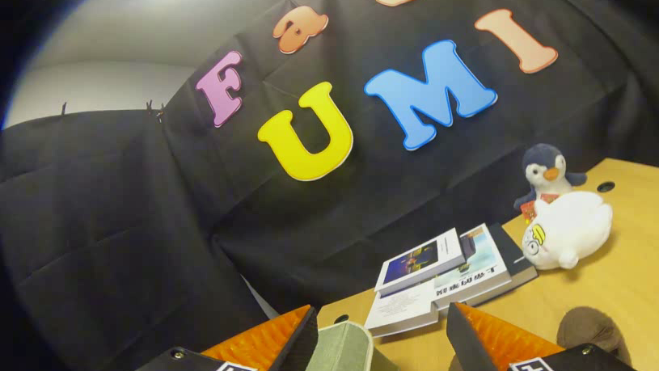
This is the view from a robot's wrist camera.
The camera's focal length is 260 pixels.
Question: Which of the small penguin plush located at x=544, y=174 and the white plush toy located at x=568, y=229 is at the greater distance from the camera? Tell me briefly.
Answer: Looks like the small penguin plush.

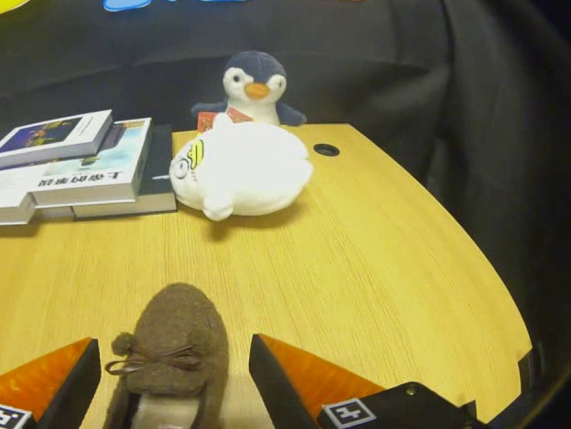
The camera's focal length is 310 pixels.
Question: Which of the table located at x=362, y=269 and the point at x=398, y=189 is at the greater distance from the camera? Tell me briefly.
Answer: Looks like the point at x=398, y=189.

